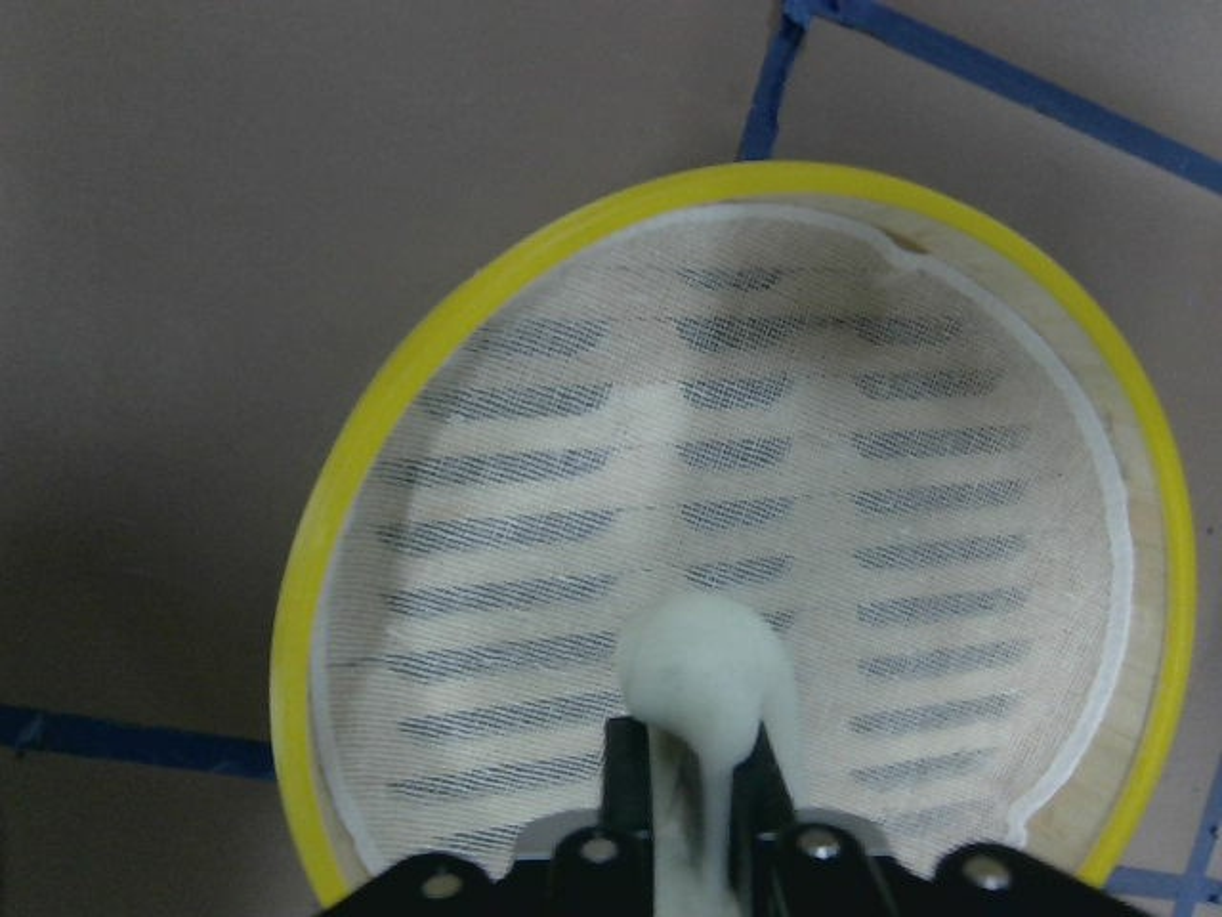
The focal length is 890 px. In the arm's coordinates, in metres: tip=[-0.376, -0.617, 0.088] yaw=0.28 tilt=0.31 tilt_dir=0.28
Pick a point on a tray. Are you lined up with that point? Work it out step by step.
Tray: at (858, 476)
Going straight down, the gripper lands at: (684, 779)
Offset right in the image ≈ 0.071 m
Offset up in the image ≈ 0.044 m
Image right, in the arm's axes = (cos(yaw), sin(yaw)) = (cos(0.28), sin(0.28)) = (0.961, 0.276)
Image up, in the arm's axes = (-sin(yaw), cos(yaw)) = (-0.276, 0.961)
Move = offset right × image right + offset up × image up = 0.071 × (0.961, 0.276) + 0.044 × (-0.276, 0.961) = (0.056, 0.062) m
Target = tip + move = (-0.376, -0.617) + (0.056, 0.062) = (-0.320, -0.555) m
Length of the move = √(0.056² + 0.062²) = 0.084 m
Lined up (within 0.02 m)? 0.084 ≥ 0.02, so no
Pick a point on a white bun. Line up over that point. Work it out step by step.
White bun: at (703, 671)
Going straight down, the gripper lands at: (684, 779)
Offset right in the image ≈ 0.006 m
Offset up in the image ≈ 0.018 m
Image right, in the arm's axes = (cos(yaw), sin(yaw)) = (cos(0.28), sin(0.28)) = (0.961, 0.276)
Image up, in the arm's axes = (-sin(yaw), cos(yaw)) = (-0.276, 0.961)
Move = offset right × image right + offset up × image up = 0.006 × (0.961, 0.276) + 0.018 × (-0.276, 0.961) = (0.001, 0.019) m
Target = tip + move = (-0.376, -0.617) + (0.001, 0.019) = (-0.375, -0.598) m
Length of the move = √(0.001² + 0.019²) = 0.019 m
Already lined up (within 0.02 m)? 0.019 < 0.02, so yes
